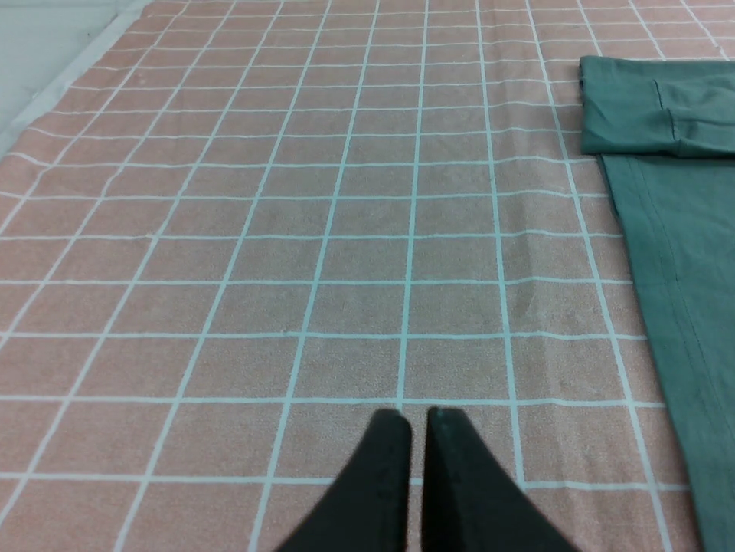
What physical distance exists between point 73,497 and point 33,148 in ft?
0.92

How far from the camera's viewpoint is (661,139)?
407mm

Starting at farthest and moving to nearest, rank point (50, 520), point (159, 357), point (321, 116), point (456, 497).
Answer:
1. point (321, 116)
2. point (159, 357)
3. point (50, 520)
4. point (456, 497)

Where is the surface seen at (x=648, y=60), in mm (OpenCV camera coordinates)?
(209, -159, 506)

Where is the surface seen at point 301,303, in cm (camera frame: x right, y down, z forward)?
(-3.1, 1.3, 33.0)

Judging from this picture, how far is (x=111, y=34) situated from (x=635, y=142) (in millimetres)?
443

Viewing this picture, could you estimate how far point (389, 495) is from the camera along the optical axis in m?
0.09

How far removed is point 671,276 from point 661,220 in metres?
0.05

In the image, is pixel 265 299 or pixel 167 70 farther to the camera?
pixel 167 70

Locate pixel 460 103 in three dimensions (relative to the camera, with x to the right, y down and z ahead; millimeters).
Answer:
(65, -119, 478)

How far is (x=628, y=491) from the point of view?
24.1cm

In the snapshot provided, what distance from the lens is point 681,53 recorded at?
0.53 metres

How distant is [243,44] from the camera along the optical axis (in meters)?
0.58

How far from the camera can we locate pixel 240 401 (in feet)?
0.94

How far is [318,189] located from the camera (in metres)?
0.41

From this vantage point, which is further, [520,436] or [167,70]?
[167,70]

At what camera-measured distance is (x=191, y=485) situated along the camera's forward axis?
25.7 centimetres

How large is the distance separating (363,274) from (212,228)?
9.4 cm

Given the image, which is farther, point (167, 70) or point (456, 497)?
point (167, 70)

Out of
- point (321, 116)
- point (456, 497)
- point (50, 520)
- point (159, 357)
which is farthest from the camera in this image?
point (321, 116)

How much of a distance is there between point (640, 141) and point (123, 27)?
44.9cm

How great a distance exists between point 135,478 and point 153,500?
0.01 m

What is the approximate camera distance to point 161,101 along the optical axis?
503 mm
